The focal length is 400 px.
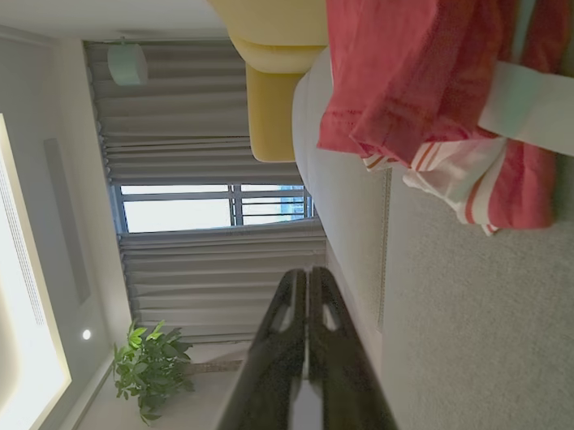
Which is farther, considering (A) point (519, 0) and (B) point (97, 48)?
(B) point (97, 48)

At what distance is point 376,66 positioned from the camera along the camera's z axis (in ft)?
0.565

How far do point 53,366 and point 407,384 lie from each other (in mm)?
3654

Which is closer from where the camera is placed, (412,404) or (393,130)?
(393,130)

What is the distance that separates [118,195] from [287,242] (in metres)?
1.727

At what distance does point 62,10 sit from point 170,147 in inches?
60.07

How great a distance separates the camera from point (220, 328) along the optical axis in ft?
14.081

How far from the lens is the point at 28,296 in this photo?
116.61 inches

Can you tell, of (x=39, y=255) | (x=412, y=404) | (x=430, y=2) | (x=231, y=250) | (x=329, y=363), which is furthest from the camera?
(x=231, y=250)

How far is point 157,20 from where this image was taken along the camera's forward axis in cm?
277.0

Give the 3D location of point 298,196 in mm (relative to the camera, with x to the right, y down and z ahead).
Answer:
(118, -180, 4071)

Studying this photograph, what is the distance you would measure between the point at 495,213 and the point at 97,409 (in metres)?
4.004

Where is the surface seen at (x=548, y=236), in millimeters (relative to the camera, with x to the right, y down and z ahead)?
(108, 9, 159)

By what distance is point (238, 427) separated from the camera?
0.196 ft

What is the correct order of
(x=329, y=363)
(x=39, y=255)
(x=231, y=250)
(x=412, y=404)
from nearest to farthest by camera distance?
(x=329, y=363) → (x=412, y=404) → (x=39, y=255) → (x=231, y=250)

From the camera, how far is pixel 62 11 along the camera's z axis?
2.418 metres

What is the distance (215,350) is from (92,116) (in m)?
2.505

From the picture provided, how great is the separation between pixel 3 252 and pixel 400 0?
324.2cm

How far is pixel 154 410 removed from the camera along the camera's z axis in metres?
3.284

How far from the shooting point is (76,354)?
144.14 inches

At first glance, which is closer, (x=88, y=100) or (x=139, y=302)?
(x=88, y=100)

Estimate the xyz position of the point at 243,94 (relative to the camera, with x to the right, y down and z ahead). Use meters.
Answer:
(-0.382, -1.058, 3.650)

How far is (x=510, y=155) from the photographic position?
0.167 m
